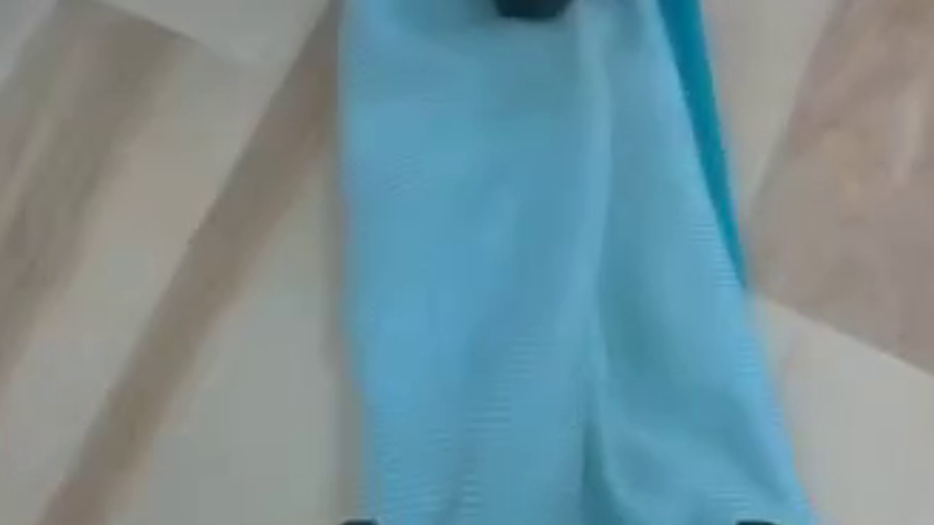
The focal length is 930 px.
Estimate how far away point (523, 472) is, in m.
0.150
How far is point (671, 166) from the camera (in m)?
0.164
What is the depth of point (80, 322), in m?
0.152
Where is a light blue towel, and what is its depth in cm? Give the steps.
Pixel: (574, 438)
Endpoints: (360, 392), (769, 388)
Size in the image = √((769 − 360)² + (392 − 388)²) = 409 px
Actual size ≈ 6.9 cm
Distance = focal length × actual size ÷ size in the image = 930 × 6.9 ÷ 409 = 15.7 cm
